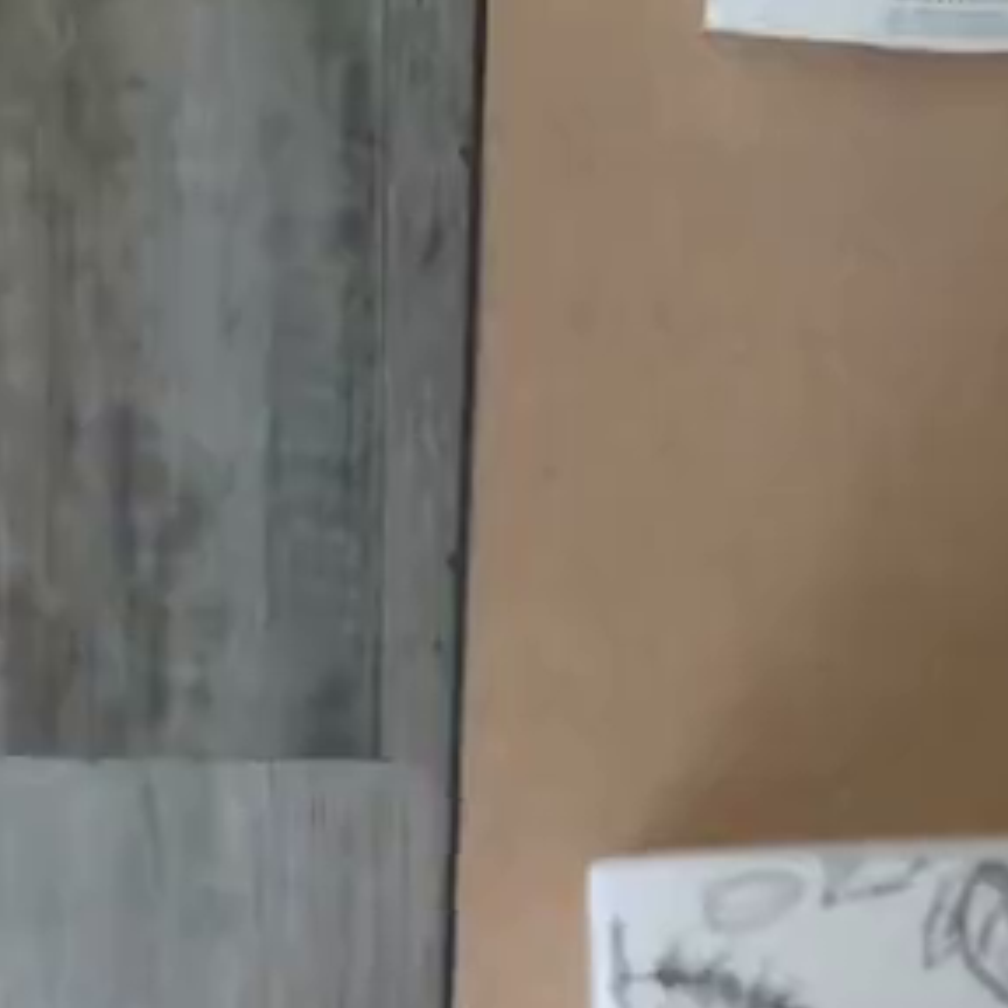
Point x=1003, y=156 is 0.000 metres above the table.
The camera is 0.299 metres above the table.
